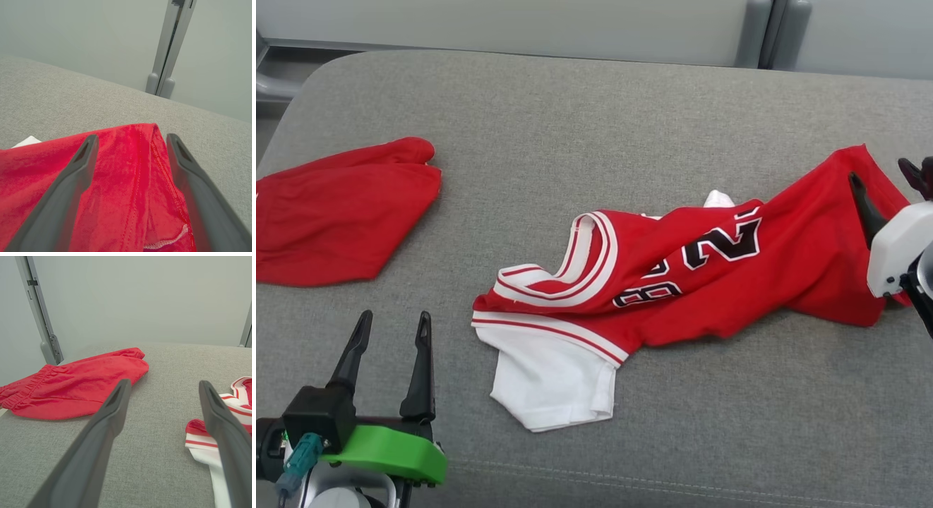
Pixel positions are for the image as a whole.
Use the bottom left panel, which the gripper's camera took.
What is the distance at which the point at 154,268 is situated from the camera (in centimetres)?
67.8

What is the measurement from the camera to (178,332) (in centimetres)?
80.1

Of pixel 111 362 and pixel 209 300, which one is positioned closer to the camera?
pixel 111 362

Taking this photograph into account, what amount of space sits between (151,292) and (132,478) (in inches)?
29.36

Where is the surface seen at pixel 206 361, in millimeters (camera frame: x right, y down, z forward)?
(181, -46, 363)

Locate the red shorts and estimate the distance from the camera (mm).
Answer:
[71, 378], 297 mm

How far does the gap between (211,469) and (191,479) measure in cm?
2.6

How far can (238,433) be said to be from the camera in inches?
2.45

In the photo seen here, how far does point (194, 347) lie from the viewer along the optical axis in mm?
448

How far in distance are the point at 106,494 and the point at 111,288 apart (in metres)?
0.794

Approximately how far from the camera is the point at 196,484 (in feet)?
0.578

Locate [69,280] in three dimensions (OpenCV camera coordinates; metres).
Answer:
(-0.250, -0.454, 0.796)

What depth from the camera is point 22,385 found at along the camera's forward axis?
1.068ft

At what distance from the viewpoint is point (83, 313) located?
0.872 metres

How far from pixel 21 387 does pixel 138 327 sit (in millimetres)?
634

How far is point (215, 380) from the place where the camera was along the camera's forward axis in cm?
30.1

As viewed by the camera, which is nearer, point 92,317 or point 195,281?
point 195,281

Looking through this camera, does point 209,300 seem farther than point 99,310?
No
